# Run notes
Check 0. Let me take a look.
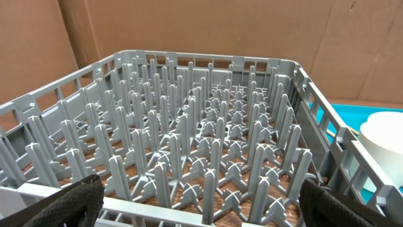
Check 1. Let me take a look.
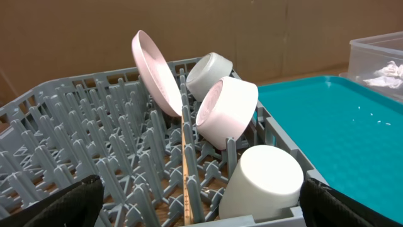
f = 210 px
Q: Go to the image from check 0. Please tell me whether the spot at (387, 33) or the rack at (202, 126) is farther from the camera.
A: The spot at (387, 33)
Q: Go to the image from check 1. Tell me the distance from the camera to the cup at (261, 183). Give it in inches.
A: Approx. 6.5 inches
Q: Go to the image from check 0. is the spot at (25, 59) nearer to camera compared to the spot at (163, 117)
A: No
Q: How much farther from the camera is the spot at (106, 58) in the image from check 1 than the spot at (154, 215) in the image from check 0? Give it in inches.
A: 15.9 inches
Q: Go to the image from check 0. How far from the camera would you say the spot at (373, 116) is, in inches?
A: Approx. 17.0 inches
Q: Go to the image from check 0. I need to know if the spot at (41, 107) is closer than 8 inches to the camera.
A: No
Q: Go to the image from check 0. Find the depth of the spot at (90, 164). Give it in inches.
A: Approx. 12.5 inches
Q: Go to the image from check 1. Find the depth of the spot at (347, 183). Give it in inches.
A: Approx. 10.9 inches
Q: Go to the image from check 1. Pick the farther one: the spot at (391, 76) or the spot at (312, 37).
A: The spot at (312, 37)
